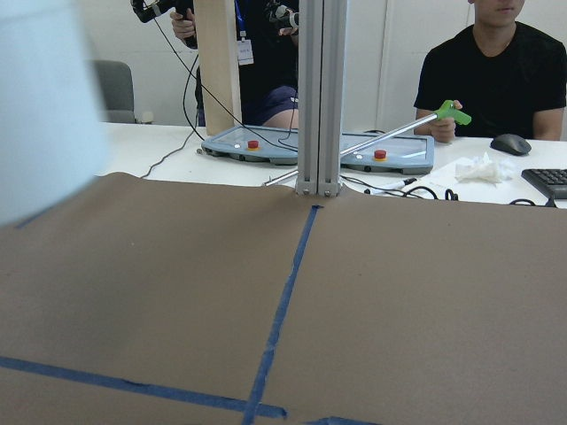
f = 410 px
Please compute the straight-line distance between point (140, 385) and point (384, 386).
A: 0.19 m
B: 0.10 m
A

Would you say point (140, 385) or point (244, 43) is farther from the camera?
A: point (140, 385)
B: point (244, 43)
B

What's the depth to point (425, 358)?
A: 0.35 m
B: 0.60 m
A

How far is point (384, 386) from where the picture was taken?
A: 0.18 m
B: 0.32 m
B

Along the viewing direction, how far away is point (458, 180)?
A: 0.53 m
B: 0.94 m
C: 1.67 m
B

